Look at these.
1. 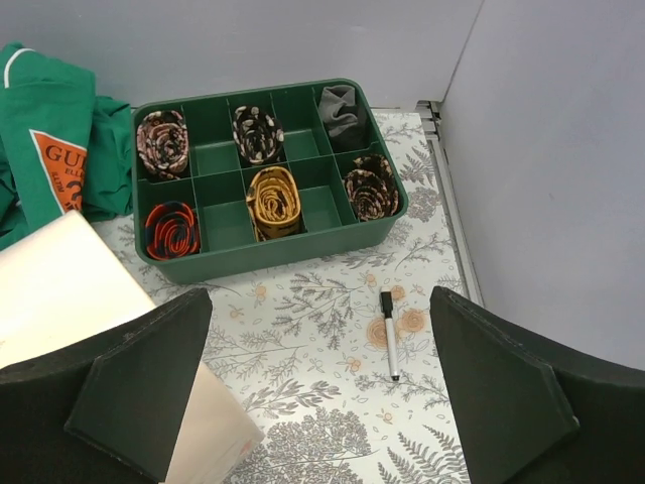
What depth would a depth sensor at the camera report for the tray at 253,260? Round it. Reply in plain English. It's roughly 0.46 meters from the lens.
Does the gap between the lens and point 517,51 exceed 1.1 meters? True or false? false
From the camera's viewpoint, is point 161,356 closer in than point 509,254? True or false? true
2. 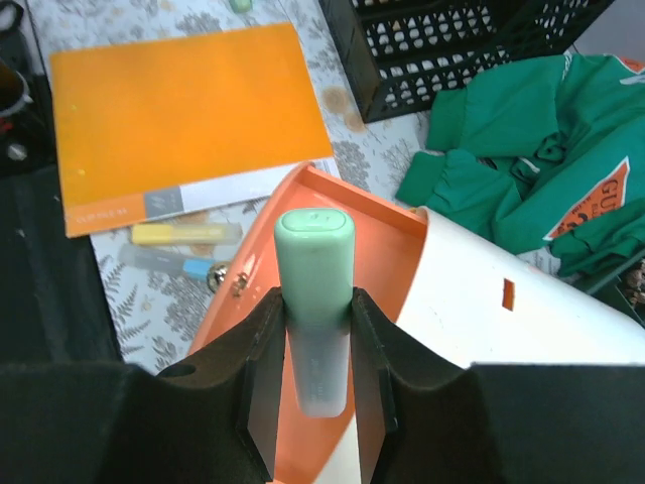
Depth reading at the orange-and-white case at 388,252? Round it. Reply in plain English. Approximately 0.28 meters.
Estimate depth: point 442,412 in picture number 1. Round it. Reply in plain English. The depth is 0.43 meters.
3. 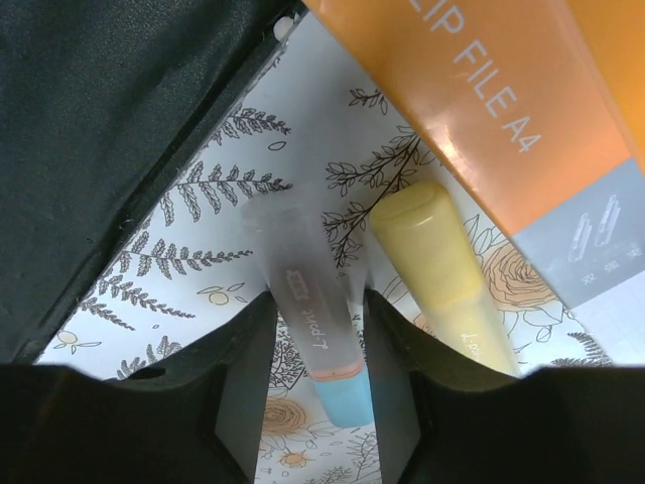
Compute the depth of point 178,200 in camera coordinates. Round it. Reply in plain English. 0.12 meters.
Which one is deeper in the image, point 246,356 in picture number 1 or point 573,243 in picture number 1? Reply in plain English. Point 246,356 in picture number 1 is further away.
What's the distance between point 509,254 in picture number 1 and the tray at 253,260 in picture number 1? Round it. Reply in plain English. Straight line: 0.31 meters.
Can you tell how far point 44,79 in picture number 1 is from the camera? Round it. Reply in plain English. That's 0.45 meters.
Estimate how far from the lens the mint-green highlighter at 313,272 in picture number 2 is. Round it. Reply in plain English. It's roughly 0.12 meters from the lens.
